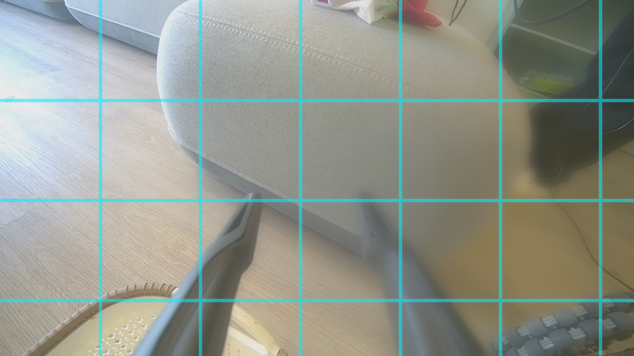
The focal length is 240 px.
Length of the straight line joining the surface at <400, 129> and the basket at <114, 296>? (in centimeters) 32.5 centimeters.
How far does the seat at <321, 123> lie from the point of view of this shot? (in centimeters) 30.3 centimeters.
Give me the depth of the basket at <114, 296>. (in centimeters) 21.5 centimeters.
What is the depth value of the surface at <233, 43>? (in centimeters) 31.9 centimeters.
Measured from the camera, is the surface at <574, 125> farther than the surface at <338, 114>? Yes.
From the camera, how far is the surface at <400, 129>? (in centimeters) 26.8 centimeters.
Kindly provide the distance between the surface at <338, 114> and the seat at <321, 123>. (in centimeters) 2.6 centimeters.
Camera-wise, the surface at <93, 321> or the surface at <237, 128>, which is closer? The surface at <93, 321>.
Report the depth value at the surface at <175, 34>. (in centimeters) 35.0 centimeters.
